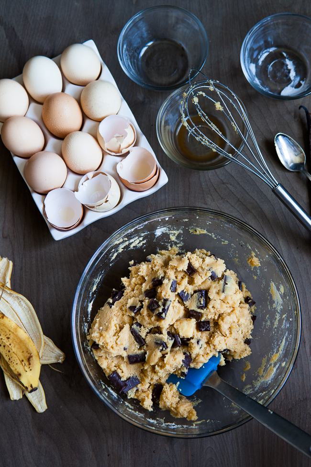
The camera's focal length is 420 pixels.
How wide does the white egg at column 41, row 77 measure?
=> 4.4 cm
the brown egg at column 61, row 114 how wide
=> 4.4 cm
Edge to edge, how wide is the glass bowl at column 236, row 257?
=> 25.5 cm
Check whether the width of the cookie dough at column 171, row 324 is under 38 cm.
=> Yes
What's the range from the camera to the cookie dough at column 171, row 324?
=> 43.9 cm
Length of the straight line joining the glass bowl at column 236, row 257 and the white egg at column 41, row 77?
=> 30.4 cm
I'd like the distance from the camera to the glass bowl at column 236, row 257.
=> 48.0 cm
